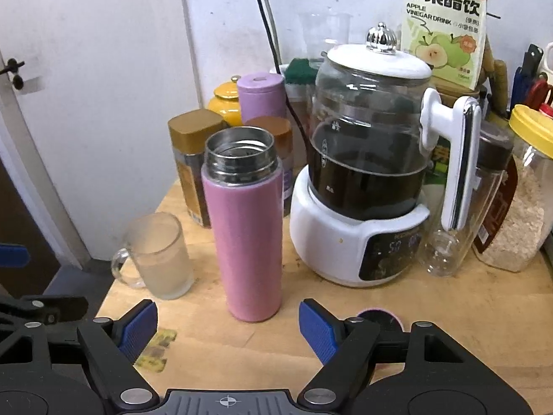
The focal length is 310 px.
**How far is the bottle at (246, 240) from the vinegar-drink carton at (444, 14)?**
~344 millimetres.

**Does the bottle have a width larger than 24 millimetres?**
Yes.

